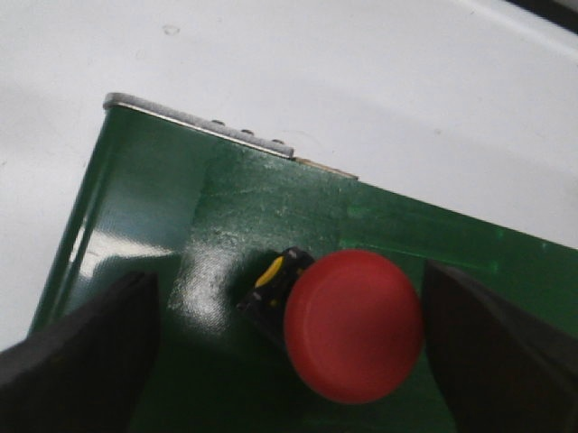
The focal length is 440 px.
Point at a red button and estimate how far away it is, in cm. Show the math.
Location: (354, 328)
Edge pixels: (353, 250), (353, 402)
Size in the image = 402 - 250 = 152 px
Real size ~ 3.9 cm
Depth = focal length * real size / size in the image = 440 * 3.9 / 152 = 11.3 cm
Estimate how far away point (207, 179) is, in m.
0.185
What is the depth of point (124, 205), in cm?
17.5
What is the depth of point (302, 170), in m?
0.196
